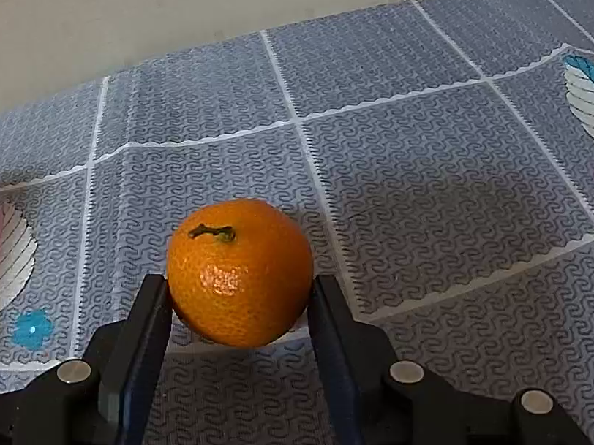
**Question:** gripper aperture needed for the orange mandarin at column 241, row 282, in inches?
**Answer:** 1.5 inches wide.

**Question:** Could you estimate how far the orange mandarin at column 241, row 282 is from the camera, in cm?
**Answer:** 10.4 centimeters.

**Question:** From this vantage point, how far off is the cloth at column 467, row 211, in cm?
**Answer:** Its depth is about 15.5 centimeters.

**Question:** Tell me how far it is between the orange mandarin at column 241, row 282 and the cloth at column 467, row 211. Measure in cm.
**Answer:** 10.1 centimeters or so.

